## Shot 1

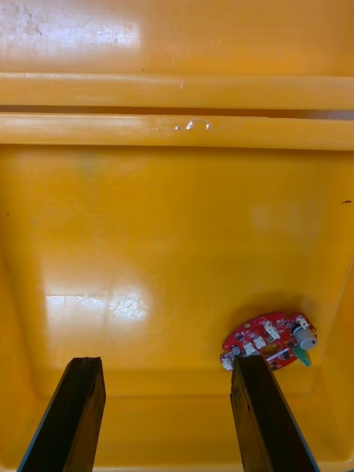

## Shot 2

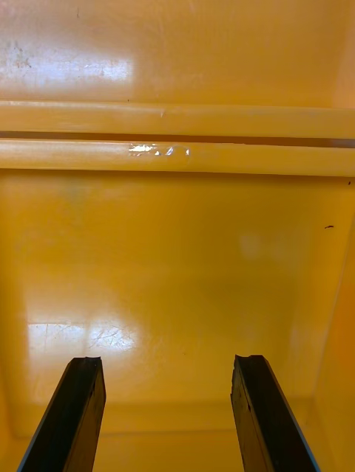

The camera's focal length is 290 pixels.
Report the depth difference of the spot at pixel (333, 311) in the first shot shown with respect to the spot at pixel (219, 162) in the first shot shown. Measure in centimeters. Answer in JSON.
{"result_cm": 5.8}
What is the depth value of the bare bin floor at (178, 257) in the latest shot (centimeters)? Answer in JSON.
{"result_cm": 23.7}
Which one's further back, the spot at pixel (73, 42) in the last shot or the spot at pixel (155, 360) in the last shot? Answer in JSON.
{"result": "spot at pixel (155, 360) in the last shot"}
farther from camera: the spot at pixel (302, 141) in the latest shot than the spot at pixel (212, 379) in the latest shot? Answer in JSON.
{"result": false}
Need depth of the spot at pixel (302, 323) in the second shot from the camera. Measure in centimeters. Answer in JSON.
{"result_cm": 26.3}
